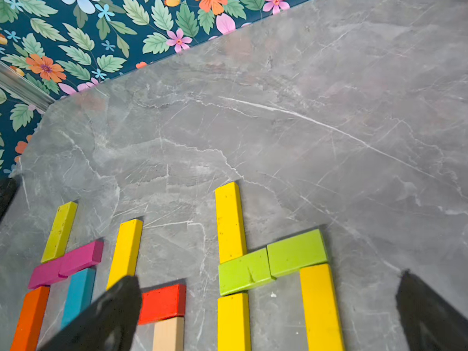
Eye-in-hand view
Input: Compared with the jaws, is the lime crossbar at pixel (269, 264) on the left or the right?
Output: right
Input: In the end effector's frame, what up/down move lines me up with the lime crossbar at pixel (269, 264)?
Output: down 14.5 centimetres
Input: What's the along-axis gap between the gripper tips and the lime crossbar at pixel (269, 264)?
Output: 13.2 centimetres
